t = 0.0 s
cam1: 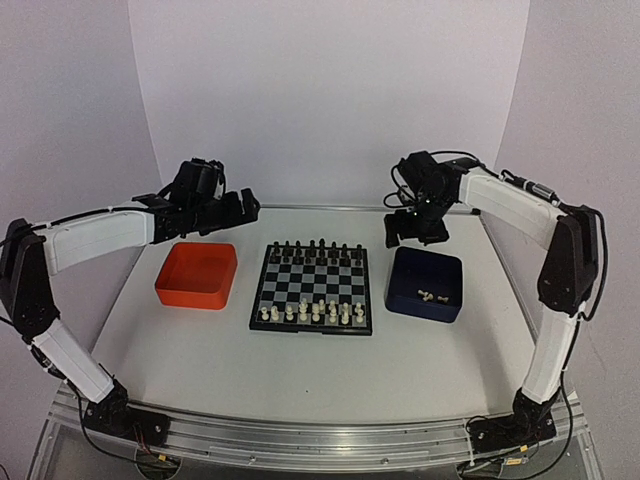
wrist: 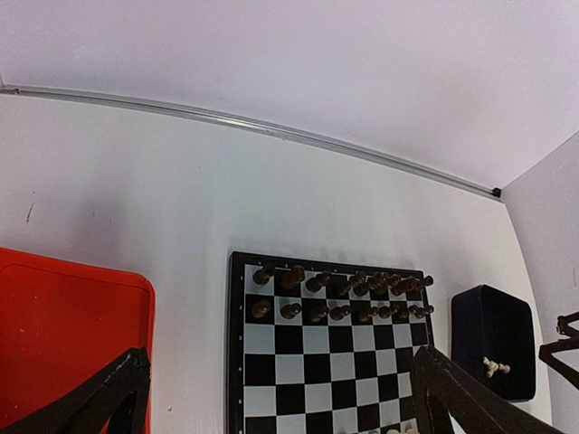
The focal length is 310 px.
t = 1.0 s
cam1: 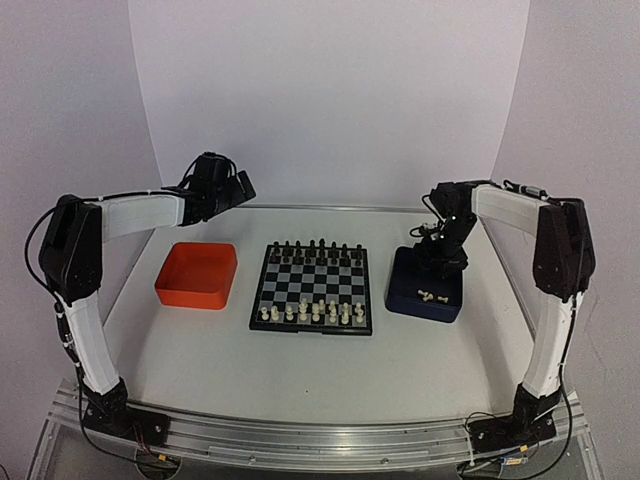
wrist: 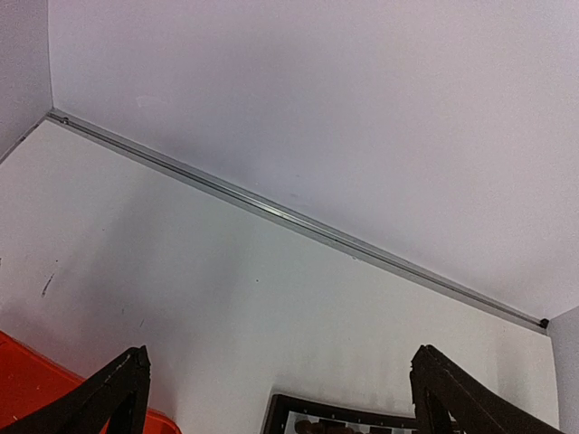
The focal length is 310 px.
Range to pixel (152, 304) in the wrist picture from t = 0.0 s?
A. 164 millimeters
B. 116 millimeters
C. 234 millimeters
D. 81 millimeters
C
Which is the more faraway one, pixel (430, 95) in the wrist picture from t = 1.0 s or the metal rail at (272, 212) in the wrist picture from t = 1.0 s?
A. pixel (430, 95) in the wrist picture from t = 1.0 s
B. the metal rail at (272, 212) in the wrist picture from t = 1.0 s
B
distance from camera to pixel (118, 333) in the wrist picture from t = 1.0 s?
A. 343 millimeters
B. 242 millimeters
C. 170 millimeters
B
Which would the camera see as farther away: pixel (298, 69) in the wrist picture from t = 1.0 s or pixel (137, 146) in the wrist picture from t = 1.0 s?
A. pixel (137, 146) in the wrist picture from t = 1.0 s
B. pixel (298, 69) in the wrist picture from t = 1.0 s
A
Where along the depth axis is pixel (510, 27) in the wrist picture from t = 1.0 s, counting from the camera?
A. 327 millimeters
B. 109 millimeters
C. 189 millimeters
C
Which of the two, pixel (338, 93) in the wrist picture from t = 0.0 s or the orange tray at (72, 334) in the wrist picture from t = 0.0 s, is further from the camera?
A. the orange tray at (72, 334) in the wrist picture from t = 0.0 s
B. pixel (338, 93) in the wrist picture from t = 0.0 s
B
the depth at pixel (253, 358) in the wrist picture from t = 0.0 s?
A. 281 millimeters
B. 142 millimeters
A
